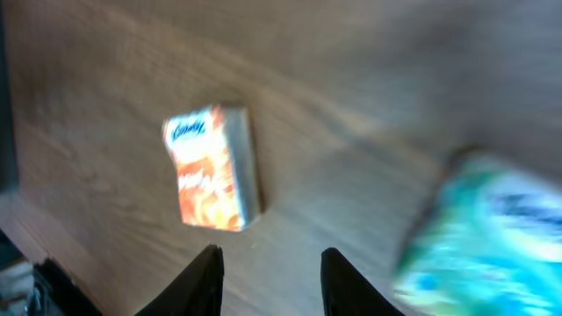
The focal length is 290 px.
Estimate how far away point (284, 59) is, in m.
0.159
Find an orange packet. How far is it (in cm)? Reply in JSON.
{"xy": [207, 141], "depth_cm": 16.1}
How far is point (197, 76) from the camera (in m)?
0.191
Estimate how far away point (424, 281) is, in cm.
12.3
